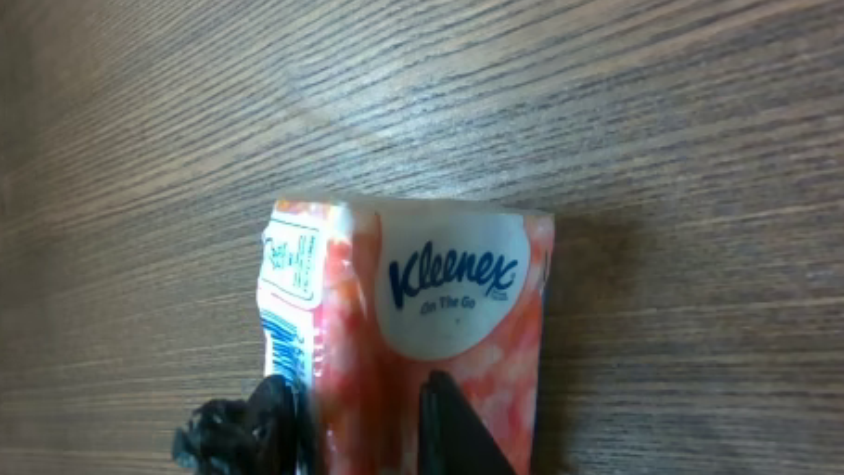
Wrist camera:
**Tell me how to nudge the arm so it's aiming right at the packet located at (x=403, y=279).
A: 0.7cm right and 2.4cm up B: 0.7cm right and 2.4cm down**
A: 0.7cm right and 2.4cm up

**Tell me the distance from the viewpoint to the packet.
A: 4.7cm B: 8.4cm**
B: 8.4cm

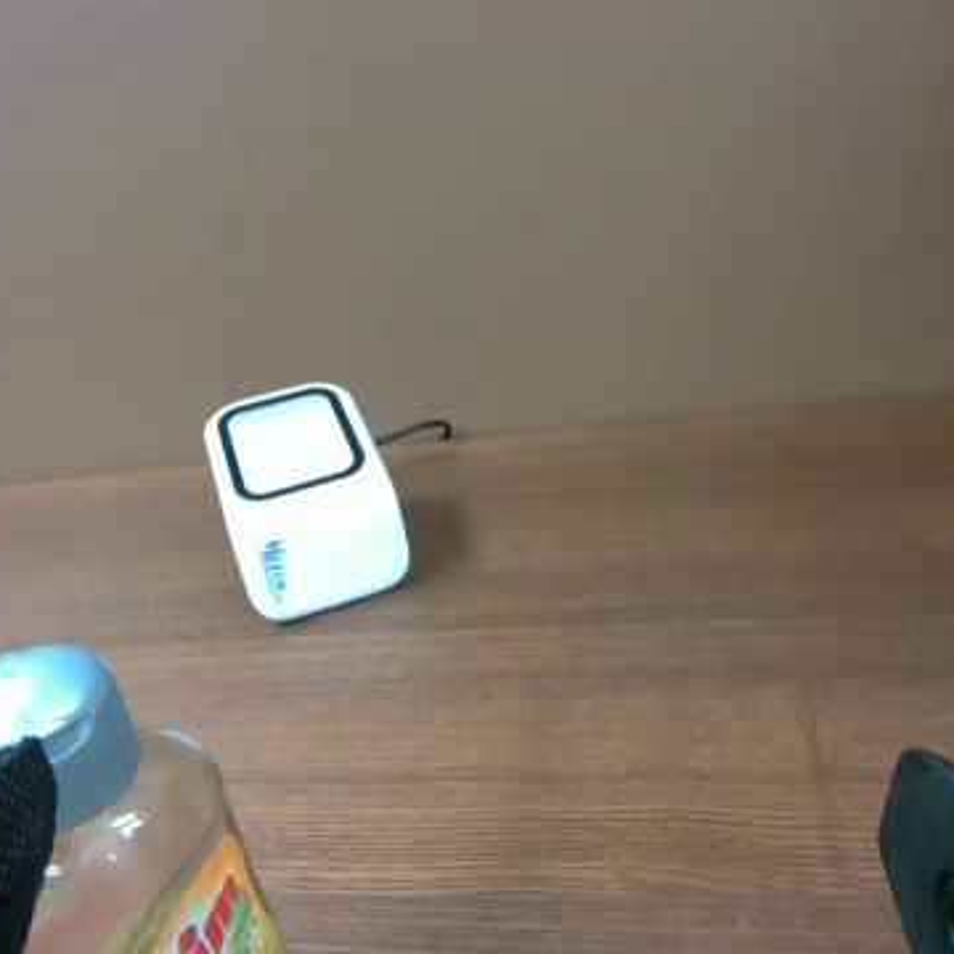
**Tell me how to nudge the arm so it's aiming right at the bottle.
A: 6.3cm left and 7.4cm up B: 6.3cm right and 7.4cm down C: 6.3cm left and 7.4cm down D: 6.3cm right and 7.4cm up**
C: 6.3cm left and 7.4cm down

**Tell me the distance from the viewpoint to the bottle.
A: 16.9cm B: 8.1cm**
A: 16.9cm

